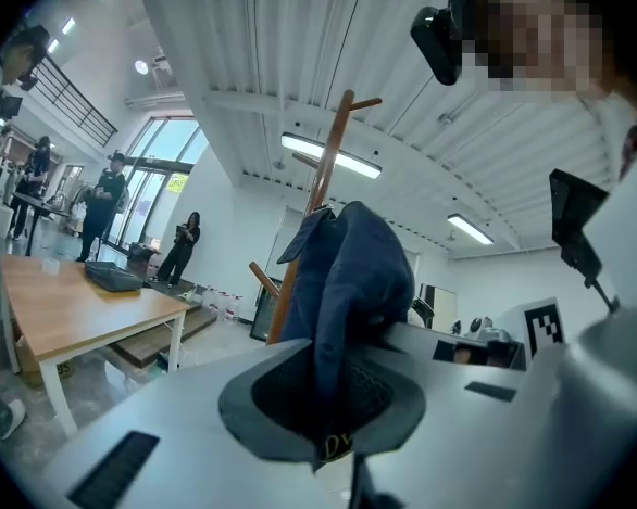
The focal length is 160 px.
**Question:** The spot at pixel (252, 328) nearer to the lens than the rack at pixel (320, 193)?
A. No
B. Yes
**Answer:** A.

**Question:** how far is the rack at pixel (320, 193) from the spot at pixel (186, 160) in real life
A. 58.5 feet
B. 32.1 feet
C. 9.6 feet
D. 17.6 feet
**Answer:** D.

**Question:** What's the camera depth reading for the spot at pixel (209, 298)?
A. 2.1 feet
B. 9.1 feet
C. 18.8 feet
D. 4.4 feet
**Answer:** B.

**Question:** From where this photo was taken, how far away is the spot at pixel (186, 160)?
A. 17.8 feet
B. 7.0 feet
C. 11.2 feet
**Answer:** C.

